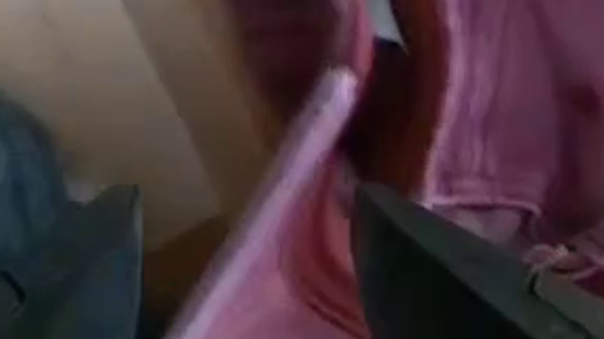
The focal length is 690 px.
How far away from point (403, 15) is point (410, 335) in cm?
9.8

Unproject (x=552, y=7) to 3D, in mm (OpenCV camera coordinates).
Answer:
(65, -43, 188)

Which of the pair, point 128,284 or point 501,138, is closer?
point 128,284

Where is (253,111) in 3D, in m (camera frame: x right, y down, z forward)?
(-0.014, -0.017, 0.194)

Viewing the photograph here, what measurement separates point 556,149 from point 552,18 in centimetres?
3.5

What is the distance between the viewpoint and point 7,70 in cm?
16.7

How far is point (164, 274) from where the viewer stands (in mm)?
195

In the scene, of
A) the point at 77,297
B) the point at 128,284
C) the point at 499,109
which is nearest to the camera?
the point at 77,297

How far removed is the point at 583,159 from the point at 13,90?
15.2 cm

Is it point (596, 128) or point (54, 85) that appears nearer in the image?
point (54, 85)

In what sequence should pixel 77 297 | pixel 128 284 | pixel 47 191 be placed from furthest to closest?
pixel 47 191
pixel 128 284
pixel 77 297

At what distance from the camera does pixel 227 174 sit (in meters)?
0.196

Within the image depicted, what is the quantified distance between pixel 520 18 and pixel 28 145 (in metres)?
0.131

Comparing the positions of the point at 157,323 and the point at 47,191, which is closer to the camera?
the point at 47,191

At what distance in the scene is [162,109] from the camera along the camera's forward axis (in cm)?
18.5

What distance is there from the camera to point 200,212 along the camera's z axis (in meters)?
0.195

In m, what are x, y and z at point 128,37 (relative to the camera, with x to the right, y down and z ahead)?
(-0.046, -0.035, 0.177)

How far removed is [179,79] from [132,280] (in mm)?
100

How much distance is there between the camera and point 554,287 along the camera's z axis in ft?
0.253

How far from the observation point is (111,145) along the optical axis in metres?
0.182

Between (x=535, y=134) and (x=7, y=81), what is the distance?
0.461 ft

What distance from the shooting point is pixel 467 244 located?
0.287 feet

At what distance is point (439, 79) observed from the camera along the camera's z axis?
0.559 feet
